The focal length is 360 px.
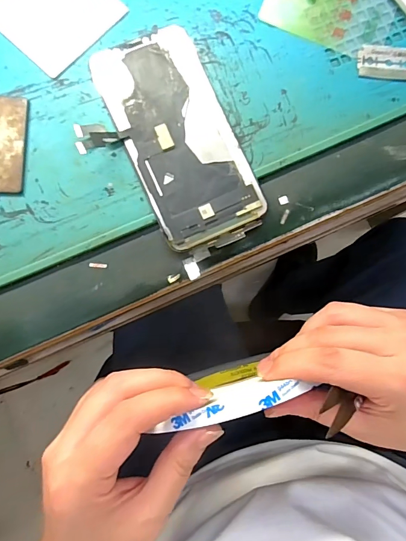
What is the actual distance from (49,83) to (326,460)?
366 millimetres

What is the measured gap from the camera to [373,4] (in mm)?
241

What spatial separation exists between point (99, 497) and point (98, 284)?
0.372 ft

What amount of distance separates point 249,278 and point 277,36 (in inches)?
30.04

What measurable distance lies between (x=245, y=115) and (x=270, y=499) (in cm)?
28.2

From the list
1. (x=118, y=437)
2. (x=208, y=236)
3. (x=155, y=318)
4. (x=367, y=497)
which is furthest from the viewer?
(x=155, y=318)

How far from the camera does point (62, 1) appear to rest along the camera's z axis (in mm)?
243

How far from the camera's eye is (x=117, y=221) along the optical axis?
22.7 cm

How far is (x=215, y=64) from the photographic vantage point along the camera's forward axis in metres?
0.238

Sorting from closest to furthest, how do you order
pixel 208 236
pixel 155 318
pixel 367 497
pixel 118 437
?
pixel 118 437
pixel 208 236
pixel 367 497
pixel 155 318

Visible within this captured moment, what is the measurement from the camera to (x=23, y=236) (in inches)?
8.88

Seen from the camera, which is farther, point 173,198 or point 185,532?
point 185,532

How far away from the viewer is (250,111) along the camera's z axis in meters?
0.234

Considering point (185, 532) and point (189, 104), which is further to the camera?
point (185, 532)

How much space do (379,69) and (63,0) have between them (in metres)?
0.210

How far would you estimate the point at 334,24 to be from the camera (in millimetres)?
240

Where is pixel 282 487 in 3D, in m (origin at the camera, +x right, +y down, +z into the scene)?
(0.064, 0.172, 0.277)

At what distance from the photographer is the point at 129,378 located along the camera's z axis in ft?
0.675

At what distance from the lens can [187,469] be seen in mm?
201

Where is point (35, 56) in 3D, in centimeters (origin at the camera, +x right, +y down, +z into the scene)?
(-10.3, -13.3, 23.8)

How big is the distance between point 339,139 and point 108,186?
5.92 inches

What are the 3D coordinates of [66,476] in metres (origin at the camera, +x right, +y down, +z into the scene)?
(-0.066, 0.102, 0.182)

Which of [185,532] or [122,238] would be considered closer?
[122,238]
